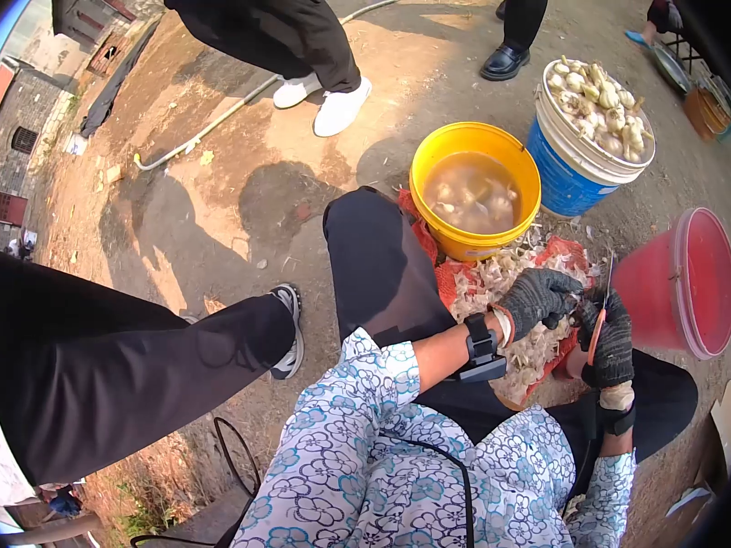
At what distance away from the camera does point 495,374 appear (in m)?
0.317

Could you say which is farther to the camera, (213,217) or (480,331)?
(213,217)

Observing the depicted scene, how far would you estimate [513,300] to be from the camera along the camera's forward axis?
0.978ft

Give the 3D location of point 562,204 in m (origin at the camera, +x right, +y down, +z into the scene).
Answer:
(0.520, -0.183, 0.593)

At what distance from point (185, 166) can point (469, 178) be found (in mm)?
1328

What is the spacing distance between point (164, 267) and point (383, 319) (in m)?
1.238

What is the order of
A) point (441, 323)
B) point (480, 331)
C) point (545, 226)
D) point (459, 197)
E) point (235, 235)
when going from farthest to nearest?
point (235, 235), point (545, 226), point (459, 197), point (441, 323), point (480, 331)

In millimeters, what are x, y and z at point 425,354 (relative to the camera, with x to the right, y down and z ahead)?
(66, 87, 295)

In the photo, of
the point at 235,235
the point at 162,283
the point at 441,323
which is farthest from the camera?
the point at 162,283

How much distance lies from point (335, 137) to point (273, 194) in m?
0.298

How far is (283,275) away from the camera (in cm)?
84.9

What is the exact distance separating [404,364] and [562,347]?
1.784 ft

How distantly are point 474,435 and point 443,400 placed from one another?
66 mm

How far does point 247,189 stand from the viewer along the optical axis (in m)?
0.980

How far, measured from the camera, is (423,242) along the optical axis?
693 millimetres

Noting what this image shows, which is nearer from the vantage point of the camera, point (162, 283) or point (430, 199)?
point (430, 199)

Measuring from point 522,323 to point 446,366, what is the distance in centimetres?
10.2

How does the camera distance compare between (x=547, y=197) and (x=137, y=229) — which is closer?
(x=547, y=197)

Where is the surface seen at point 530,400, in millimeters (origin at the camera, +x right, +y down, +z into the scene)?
(446, 331, 600)

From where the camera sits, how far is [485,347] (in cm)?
29.6

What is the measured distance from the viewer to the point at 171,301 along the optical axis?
3.390 feet

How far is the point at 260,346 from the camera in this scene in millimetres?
562

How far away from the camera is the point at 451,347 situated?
11.66 inches
